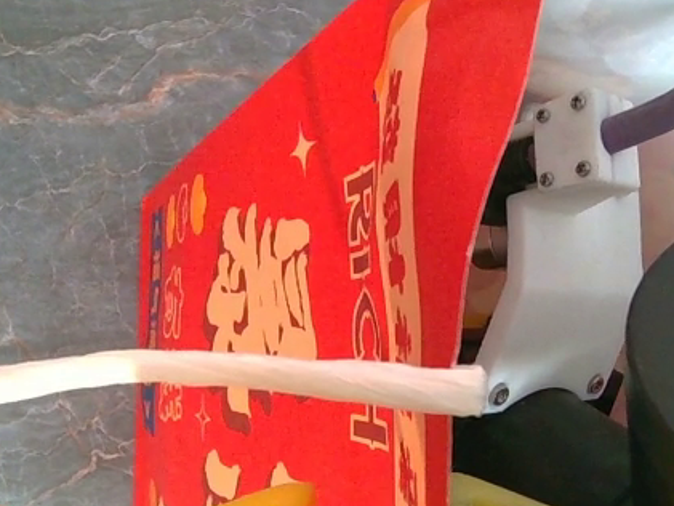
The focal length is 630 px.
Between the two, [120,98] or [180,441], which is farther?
[120,98]

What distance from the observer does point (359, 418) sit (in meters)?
0.110

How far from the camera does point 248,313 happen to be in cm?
17.1

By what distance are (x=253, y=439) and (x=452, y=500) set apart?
8.5 cm

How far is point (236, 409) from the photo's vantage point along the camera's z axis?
16.6cm

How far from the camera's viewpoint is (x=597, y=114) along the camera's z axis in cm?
12.7

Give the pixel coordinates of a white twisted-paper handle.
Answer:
[183,372]

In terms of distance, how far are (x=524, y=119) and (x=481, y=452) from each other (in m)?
0.080

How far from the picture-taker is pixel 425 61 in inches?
3.72

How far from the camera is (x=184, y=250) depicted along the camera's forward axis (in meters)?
0.237

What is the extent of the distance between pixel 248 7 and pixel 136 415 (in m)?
0.230

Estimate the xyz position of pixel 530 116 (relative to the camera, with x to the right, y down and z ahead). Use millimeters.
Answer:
(45, -32, 145)

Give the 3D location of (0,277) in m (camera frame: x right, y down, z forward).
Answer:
(-0.148, 0.011, 0.282)

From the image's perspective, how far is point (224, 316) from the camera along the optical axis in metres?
0.189

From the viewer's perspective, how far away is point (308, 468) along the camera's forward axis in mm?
127

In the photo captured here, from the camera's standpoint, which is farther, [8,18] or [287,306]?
[8,18]

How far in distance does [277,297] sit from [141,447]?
0.165 metres
